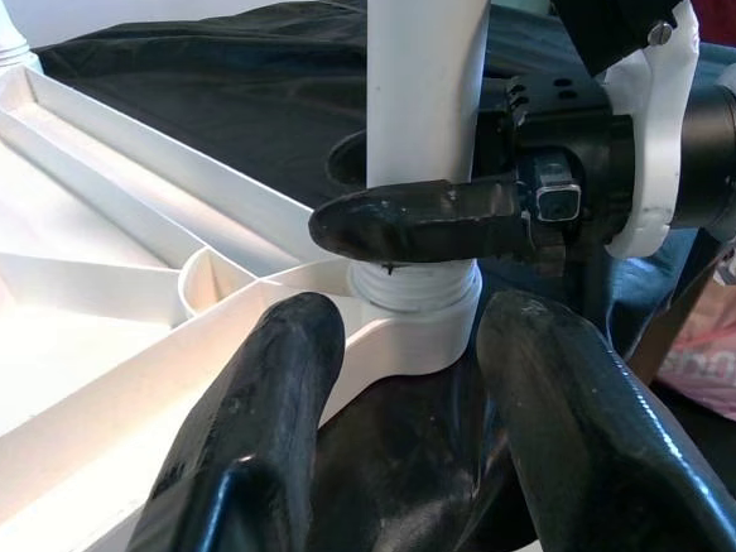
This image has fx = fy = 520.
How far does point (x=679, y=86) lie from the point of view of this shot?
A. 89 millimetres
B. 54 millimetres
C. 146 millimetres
C
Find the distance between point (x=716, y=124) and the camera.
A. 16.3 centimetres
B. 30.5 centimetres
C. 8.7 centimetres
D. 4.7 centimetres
A
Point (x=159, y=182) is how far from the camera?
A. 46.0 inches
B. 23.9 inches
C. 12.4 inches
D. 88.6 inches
C
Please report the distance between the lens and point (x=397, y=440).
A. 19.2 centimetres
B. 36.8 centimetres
A
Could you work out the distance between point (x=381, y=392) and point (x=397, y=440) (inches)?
0.8 inches.
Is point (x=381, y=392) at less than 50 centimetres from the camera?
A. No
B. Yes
B
